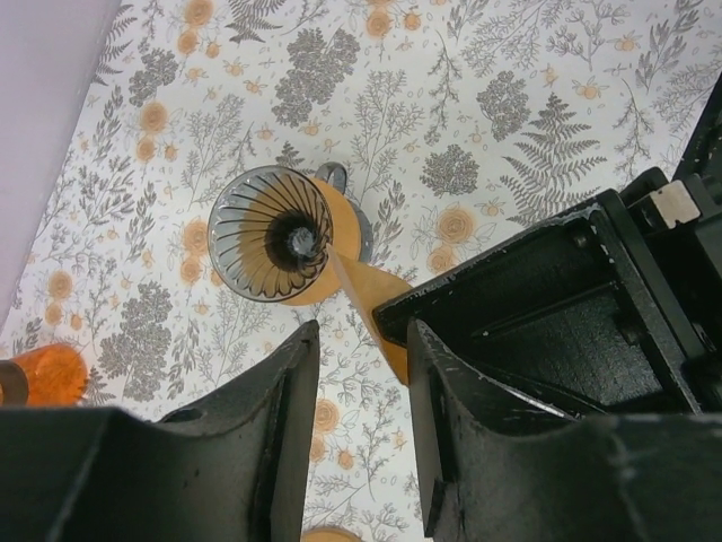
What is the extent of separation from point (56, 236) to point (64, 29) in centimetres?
26.4

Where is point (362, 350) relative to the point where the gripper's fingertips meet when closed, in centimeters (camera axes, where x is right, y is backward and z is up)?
(-0.4, -35.1, -6.9)

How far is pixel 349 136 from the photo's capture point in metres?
0.511

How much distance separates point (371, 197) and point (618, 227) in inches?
15.71

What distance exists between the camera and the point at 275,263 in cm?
40.7

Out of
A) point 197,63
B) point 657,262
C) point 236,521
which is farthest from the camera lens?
point 197,63

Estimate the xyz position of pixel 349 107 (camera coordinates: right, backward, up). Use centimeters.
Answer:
(-2.2, -51.2, 19.1)

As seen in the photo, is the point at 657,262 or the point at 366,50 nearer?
the point at 657,262

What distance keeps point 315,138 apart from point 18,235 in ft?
1.411

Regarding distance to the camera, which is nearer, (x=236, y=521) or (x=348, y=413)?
(x=236, y=521)

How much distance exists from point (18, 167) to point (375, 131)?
45.9cm

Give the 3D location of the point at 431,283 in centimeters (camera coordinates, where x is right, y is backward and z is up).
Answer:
(2.2, -15.0, -0.4)

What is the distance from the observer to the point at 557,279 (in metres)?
0.134

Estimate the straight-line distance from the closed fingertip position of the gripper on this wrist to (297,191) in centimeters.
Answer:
23.8

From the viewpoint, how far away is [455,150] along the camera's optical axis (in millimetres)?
483

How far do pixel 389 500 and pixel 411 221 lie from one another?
31.1 cm

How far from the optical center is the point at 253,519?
0.069 meters

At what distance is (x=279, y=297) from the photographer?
351 millimetres

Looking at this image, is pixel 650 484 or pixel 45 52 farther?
pixel 45 52

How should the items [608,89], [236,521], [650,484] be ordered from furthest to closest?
[608,89], [236,521], [650,484]

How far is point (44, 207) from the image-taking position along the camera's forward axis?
0.607 meters

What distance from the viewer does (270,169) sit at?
1.169 ft

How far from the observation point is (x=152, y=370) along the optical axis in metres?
0.561

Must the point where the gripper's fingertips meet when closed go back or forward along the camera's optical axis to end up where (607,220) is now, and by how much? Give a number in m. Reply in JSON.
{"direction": "back", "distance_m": 0.032}

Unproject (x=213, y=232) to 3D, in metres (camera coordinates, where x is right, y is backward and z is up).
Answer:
(-0.128, -0.366, 0.033)

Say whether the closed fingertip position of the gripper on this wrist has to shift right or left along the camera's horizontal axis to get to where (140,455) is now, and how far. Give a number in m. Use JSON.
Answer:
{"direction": "left", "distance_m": 0.018}

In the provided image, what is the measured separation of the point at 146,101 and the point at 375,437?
0.512 meters
